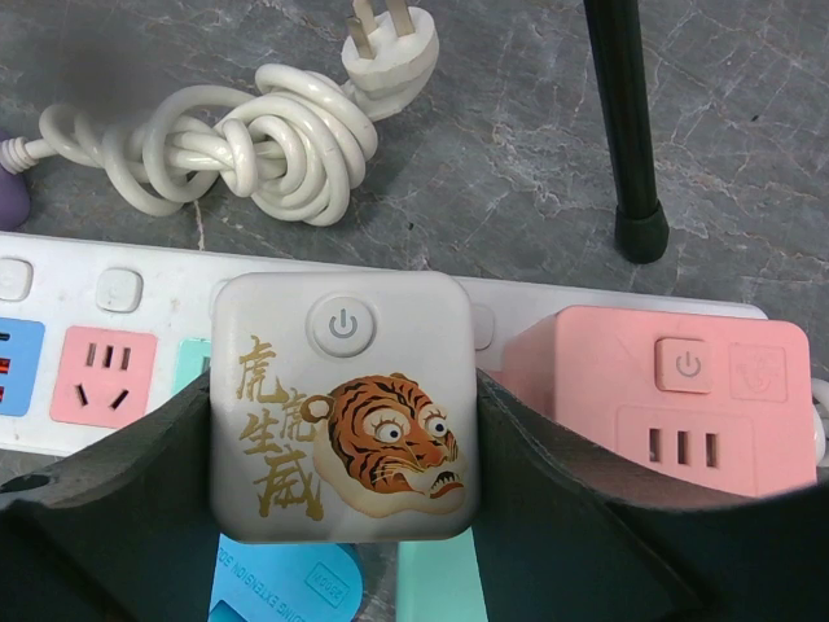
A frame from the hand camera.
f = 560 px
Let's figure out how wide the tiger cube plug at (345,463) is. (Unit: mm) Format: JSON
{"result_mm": 54}

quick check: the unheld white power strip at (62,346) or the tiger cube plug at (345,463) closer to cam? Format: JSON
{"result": "tiger cube plug"}

